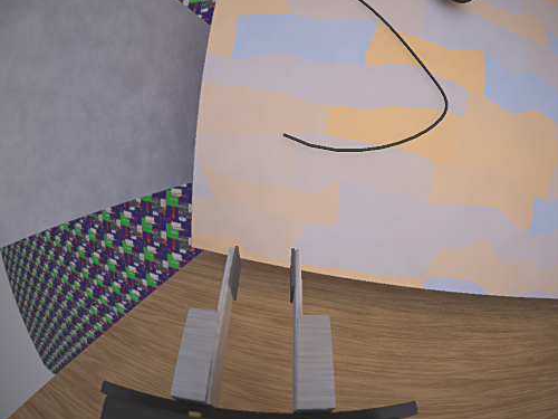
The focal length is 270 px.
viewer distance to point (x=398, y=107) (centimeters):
31.6
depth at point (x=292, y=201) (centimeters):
37.8
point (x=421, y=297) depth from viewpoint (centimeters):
40.4
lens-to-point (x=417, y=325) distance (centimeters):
32.7
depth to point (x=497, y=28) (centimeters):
24.2
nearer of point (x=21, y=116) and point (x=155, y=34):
point (x=21, y=116)
